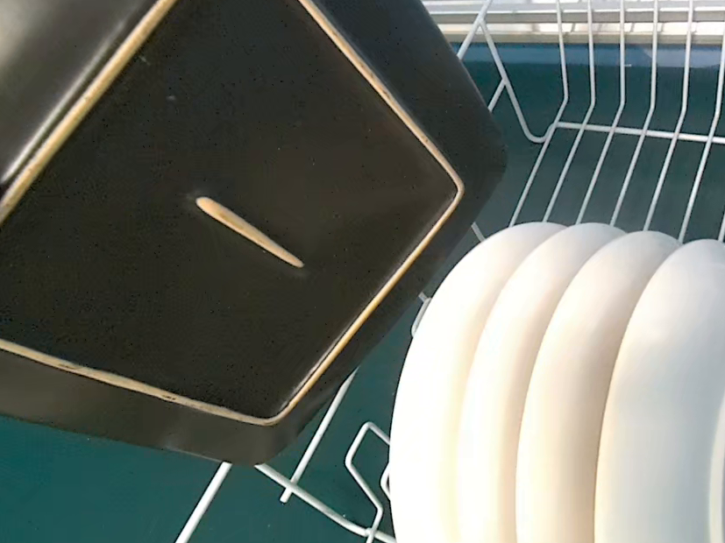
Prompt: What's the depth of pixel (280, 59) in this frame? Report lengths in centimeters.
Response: 20.2 cm

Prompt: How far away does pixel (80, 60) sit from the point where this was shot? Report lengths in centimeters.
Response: 18.3 cm

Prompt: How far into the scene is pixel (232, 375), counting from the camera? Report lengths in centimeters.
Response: 24.9 cm

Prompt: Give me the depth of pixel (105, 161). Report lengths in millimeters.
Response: 196 mm

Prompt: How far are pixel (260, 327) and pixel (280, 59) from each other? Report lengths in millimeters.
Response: 96 mm

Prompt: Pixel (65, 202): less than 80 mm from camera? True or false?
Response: False

